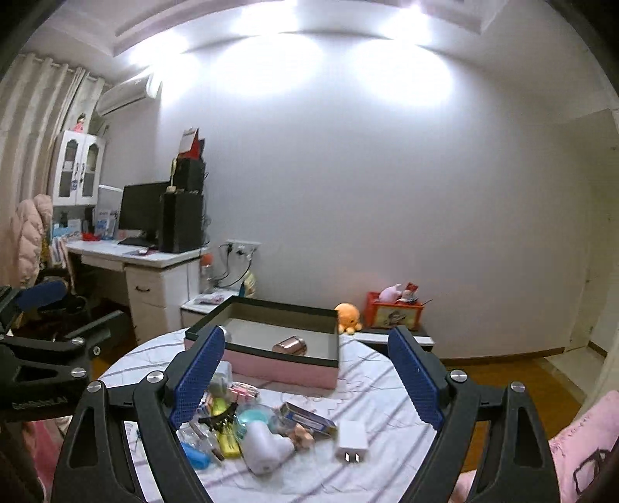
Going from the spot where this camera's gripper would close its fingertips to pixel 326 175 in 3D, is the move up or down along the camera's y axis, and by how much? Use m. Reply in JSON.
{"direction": "up", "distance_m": 0.585}

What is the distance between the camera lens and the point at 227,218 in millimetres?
1503

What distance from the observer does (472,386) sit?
0.06 meters

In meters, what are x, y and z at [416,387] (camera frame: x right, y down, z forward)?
(0.043, 0.047, 0.077)

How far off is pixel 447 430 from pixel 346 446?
9.41 inches

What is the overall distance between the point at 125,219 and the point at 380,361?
1887 millimetres

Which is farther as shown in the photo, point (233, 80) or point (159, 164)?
point (159, 164)

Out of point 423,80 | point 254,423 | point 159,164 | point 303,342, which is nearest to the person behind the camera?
point 254,423

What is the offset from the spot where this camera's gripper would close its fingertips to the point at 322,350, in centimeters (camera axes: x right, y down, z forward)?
(3.6, 14.2, 34.7)

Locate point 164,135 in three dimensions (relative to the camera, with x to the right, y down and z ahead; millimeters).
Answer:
(-1117, -1032, 1450)

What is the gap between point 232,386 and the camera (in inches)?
12.13

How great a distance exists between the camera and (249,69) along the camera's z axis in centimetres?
129.7

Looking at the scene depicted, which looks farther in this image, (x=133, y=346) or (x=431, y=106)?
(x=133, y=346)

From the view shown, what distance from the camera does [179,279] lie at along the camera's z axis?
1.21 meters

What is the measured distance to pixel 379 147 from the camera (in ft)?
4.34

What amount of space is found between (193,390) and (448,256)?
65.39 inches

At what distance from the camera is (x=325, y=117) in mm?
1323

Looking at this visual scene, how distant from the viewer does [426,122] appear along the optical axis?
1249mm

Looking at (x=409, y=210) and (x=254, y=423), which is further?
(x=409, y=210)

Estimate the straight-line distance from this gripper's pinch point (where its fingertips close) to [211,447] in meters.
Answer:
0.22

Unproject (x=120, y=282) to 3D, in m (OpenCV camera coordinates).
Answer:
(-1.735, 0.160, 1.755)

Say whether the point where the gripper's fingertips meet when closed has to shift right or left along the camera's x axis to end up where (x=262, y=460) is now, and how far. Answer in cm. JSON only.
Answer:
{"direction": "left", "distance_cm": 4.3}

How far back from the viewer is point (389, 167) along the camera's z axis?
1.34m

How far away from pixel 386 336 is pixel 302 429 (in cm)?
108.1

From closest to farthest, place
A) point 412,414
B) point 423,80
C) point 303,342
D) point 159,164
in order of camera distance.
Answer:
point 412,414 → point 303,342 → point 423,80 → point 159,164

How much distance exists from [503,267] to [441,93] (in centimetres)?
137.4

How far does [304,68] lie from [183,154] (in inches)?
40.46
